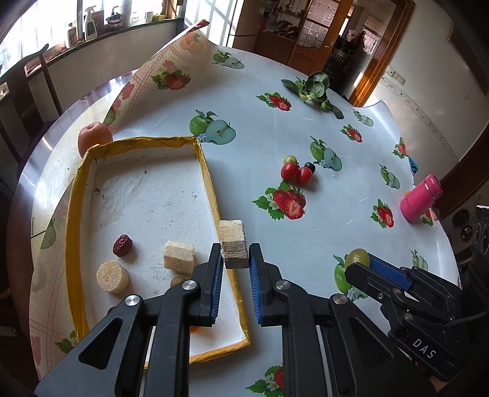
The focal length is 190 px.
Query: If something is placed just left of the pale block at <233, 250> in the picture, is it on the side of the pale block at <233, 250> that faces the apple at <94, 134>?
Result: yes
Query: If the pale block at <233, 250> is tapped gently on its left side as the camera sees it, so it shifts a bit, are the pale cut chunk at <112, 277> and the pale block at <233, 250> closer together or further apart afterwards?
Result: further apart
